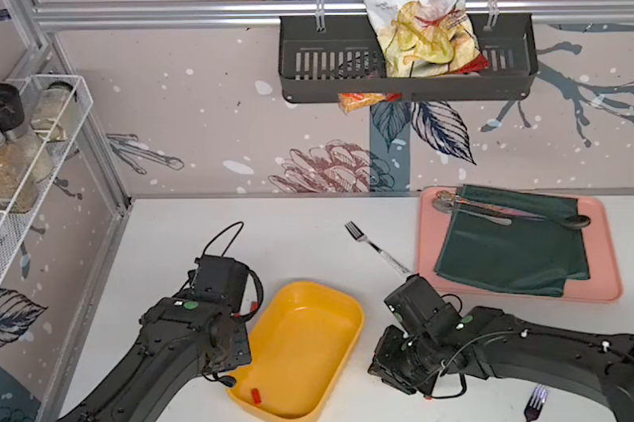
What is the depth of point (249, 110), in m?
1.142
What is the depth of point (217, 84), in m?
1.088
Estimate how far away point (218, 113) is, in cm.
113.9
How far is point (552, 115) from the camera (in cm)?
115.9
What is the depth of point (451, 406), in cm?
92.4
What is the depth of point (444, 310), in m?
0.750
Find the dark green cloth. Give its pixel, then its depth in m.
(535, 258), 1.124 m
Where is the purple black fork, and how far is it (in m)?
(540, 397), 0.929 m
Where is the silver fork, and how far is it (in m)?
(352, 230), 1.166 m
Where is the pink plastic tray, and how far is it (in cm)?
(603, 246), 113.3 cm
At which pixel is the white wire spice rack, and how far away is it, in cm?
(2, 168), 72.9 cm
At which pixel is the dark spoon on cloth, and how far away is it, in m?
(480, 209), 1.209 m
